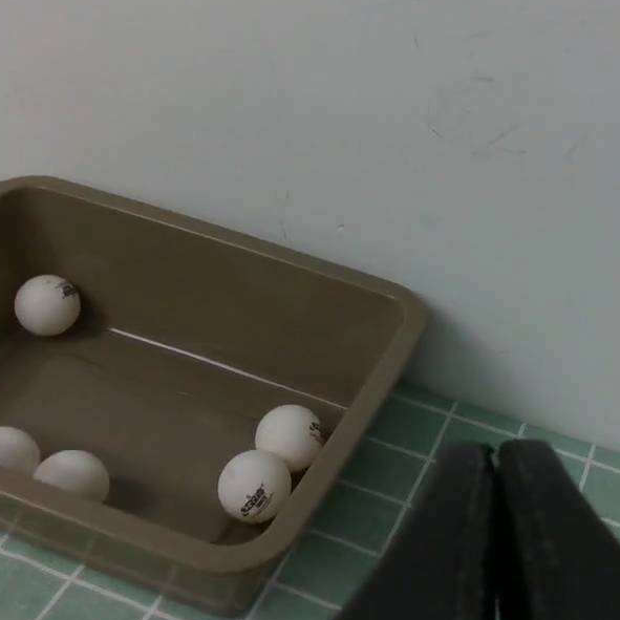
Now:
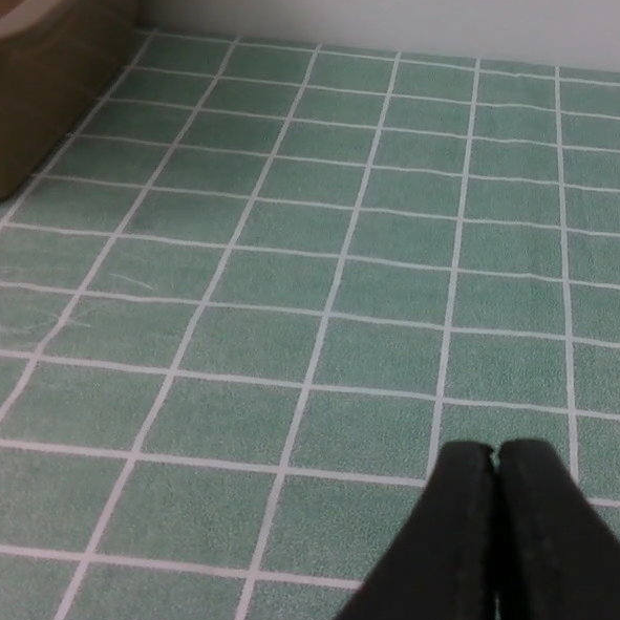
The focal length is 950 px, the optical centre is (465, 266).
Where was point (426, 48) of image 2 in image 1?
[618, 447]
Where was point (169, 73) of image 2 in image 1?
[389, 448]
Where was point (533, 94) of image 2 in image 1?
out of view
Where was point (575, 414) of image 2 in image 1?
out of view
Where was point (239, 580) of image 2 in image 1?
out of view
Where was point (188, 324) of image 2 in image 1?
out of view
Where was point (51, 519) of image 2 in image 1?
out of view
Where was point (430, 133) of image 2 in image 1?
hidden
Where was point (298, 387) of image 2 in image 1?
out of view
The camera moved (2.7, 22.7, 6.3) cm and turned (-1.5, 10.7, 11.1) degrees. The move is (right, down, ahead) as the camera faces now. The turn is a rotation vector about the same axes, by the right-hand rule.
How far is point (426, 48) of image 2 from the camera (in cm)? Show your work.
Same point in image 1: (618, 447)
Lens distortion: small
Corrected for the turn = (618, 447) rotated by (1.5, -10.7, -11.1) degrees = (469, 404)
Disparity in y = 404 - 48 = 356 px
Pixels from centre = 404 - 266 = 138 px
Depth = (focal length × move down - pixels from centre × move ahead) / disparity = (950 × 22.7 - 138 × 6.3) / 356 = (21565 - 869.4) / 356 = 20695.6 / 356 = 58.1 cm
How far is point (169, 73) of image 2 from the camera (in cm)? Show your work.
Same point in image 1: (389, 448)
Lens distortion: small
Corrected for the turn = (389, 448) rotated by (1.5, -10.7, -11.1) degrees = (243, 456)
Disparity in y = 456 - 73 = 383 px
Pixels from centre = 456 - 266 = 190 px
Depth = (focal length × move down - pixels from centre × move ahead) / disparity = (950 × 22.7 - 190 × 6.3) / 383 = (21565 - 1197) / 383 = 20368 / 383 = 53.2 cm
